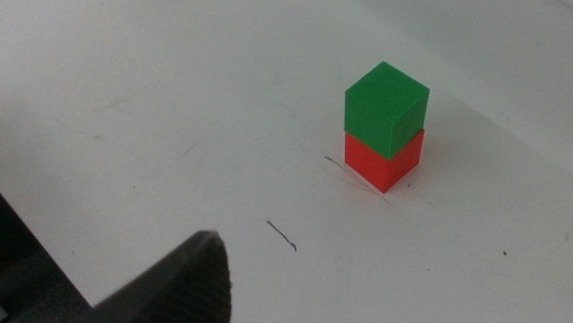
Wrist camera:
1. How wide do my fingers need to spread to hold the green cube at (387, 97) in centimetres? Reply in plain English.
Looks like 7 centimeters.
2. Estimate depth: the green cube at (387, 97). I need it in centimetres. Reply in plain English.
It's about 47 centimeters away.
